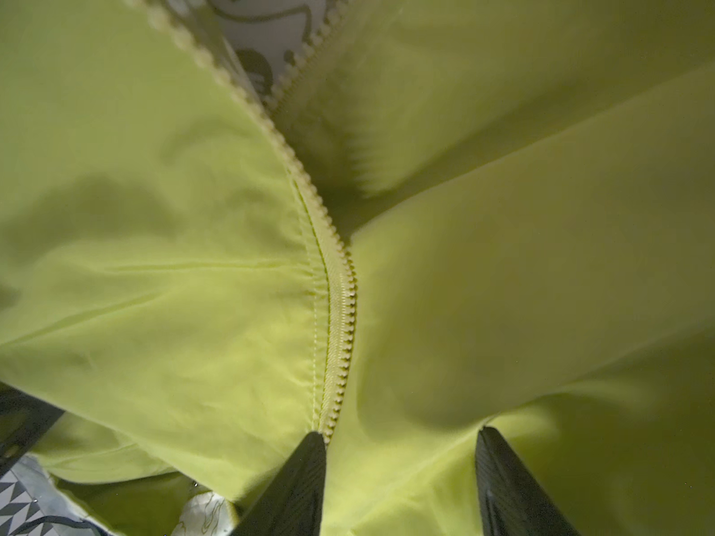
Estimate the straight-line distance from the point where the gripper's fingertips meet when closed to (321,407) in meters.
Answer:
0.048

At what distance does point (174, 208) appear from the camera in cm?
10.9

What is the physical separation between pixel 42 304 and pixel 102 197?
5.7cm

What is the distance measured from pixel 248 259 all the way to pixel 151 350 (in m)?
0.070

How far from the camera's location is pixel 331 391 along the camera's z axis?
133 millimetres

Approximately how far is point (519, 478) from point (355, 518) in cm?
11.5

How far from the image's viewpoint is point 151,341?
0.449 ft

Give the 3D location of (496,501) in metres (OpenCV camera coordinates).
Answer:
(0.037, 0.059, 0.076)

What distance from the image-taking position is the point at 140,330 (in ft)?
0.448

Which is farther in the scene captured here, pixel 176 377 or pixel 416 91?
pixel 176 377

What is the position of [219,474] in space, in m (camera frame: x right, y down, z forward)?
(-0.071, 0.100, 0.158)

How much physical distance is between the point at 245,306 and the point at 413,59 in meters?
0.103

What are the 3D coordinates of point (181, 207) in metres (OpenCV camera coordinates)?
(-0.060, -0.019, 0.108)

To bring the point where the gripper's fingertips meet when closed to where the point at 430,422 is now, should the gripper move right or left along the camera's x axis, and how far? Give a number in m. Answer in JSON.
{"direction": "right", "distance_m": 0.024}

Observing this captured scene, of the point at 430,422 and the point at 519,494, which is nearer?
the point at 519,494

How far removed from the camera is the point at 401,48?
0.099m

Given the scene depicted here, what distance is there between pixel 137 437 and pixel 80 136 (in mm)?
130

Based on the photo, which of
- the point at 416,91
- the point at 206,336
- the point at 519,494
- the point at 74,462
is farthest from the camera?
the point at 74,462

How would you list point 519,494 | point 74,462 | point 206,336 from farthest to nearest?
point 74,462, point 206,336, point 519,494

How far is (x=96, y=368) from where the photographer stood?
0.148m

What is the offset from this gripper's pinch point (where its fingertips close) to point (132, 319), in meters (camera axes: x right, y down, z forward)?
(-0.102, -0.032, 0.043)

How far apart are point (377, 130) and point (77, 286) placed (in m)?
0.132

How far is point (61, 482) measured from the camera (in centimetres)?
22.3

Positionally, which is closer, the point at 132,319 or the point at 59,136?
the point at 59,136

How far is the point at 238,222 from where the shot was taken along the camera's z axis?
0.105 metres

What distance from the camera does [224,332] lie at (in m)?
0.130

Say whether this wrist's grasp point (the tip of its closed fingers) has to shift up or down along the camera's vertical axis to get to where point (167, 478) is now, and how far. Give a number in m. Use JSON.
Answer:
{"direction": "down", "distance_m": 0.089}
